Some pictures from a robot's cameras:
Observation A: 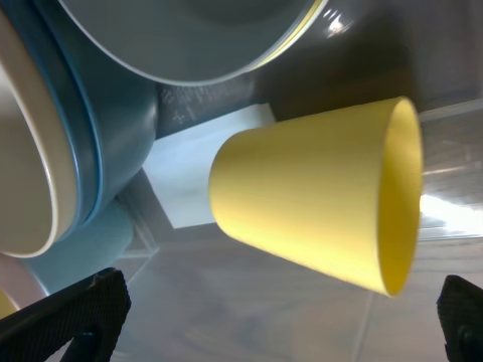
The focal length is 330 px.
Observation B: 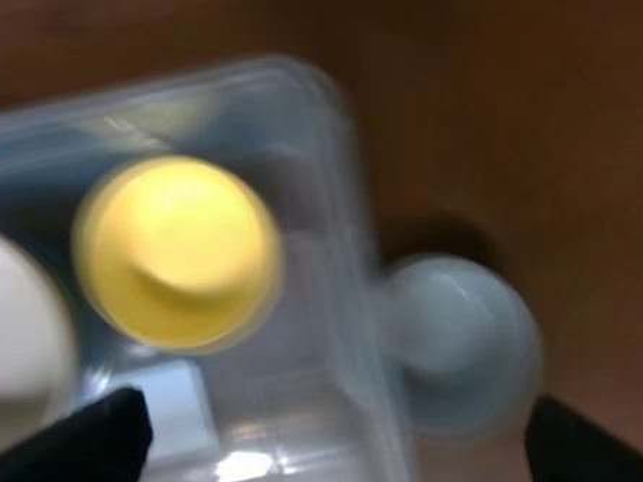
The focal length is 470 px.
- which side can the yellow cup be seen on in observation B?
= left
